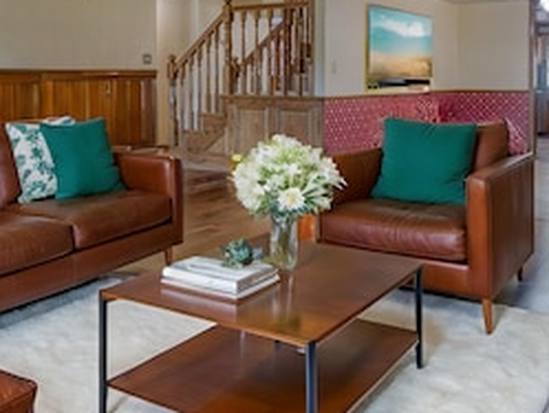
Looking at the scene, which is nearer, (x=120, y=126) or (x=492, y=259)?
(x=492, y=259)

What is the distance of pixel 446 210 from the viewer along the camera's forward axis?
341 centimetres

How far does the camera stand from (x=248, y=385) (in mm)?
2354

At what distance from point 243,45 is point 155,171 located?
14.2 ft

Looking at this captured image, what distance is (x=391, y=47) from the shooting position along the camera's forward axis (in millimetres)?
7563

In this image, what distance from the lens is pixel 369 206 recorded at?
357 cm

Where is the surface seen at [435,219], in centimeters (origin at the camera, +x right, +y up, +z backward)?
(76, -5, -324)

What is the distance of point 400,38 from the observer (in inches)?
304

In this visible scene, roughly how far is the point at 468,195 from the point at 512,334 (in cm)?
63

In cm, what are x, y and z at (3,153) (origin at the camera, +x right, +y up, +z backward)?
(-147, 30, -368)

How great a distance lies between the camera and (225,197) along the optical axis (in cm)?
614

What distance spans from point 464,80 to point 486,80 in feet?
1.01

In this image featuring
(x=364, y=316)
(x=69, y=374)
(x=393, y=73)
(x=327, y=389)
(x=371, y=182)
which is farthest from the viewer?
(x=393, y=73)

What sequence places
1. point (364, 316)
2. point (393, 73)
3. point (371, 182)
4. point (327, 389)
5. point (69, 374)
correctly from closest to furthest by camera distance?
point (327, 389) < point (69, 374) < point (364, 316) < point (371, 182) < point (393, 73)

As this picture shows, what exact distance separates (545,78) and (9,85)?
9561mm

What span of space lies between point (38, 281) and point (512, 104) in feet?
25.2

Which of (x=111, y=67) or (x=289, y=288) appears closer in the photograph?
(x=289, y=288)

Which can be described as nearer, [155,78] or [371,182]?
[371,182]

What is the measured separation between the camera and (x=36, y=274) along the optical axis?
3.17 meters

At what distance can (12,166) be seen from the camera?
3.69m

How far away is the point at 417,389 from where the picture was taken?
2.60 m

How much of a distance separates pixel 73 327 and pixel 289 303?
4.39 ft

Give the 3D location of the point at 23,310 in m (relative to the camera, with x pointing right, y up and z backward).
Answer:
(-1.20, -0.47, -3.36)
